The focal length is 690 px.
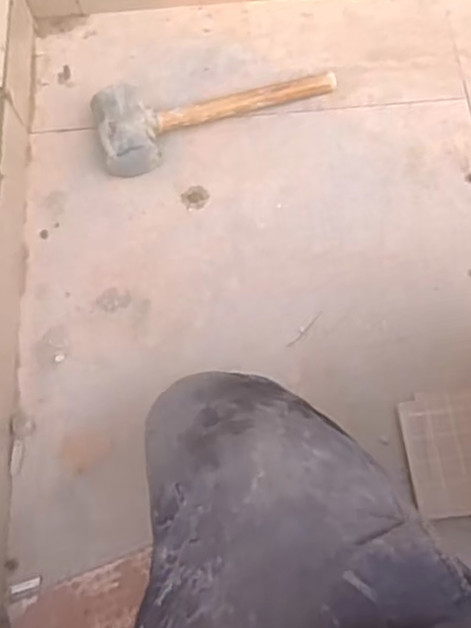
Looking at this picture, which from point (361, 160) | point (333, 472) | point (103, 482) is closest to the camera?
point (333, 472)

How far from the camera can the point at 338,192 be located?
2.752ft

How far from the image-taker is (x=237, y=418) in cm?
57.1

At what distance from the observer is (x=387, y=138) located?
2.819ft

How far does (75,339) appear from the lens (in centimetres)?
79.3

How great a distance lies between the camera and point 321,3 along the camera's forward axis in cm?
93.6

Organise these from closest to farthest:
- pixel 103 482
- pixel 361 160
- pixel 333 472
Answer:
pixel 333 472, pixel 103 482, pixel 361 160

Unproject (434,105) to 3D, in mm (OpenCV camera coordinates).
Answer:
(261, -274, 877)

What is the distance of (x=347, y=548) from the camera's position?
0.529 m

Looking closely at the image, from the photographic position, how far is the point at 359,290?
808 millimetres

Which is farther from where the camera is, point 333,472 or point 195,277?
point 195,277

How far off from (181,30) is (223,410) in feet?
1.913

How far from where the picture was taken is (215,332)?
0.775m

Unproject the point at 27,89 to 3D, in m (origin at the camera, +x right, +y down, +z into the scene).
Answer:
(-0.283, -0.304, 0.904)

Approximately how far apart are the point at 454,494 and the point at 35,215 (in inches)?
22.86

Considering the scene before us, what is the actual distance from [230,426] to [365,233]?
1.191 feet

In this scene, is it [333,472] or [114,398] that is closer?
[333,472]

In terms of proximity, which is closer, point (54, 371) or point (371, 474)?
point (371, 474)

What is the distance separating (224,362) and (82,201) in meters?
0.279

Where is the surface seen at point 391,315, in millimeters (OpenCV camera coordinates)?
(181, 1, 797)

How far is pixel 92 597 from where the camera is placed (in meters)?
0.728

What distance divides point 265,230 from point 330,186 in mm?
99

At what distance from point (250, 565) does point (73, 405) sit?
0.335 metres
